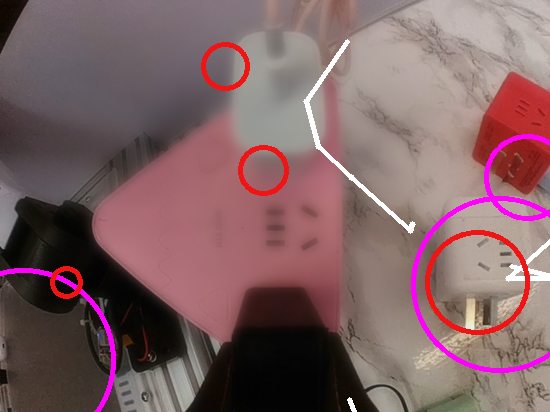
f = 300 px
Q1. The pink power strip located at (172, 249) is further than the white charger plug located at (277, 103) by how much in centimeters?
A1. 3.8 cm.

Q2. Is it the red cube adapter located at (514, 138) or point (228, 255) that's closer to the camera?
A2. Point (228, 255).

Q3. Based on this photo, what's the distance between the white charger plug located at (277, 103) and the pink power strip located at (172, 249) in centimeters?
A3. 7.5 cm.

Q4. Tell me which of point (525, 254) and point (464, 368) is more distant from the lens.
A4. Point (464, 368).

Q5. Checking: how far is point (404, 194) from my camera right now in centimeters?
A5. 22.3 cm.

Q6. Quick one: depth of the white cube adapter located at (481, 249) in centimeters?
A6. 13.4 cm.

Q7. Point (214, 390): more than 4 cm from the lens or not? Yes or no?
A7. Yes.

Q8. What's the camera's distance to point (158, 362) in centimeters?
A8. 23.8 cm.

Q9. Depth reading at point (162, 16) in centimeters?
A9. 30.2 cm.

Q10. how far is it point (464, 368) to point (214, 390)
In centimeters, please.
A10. 18.5 cm.

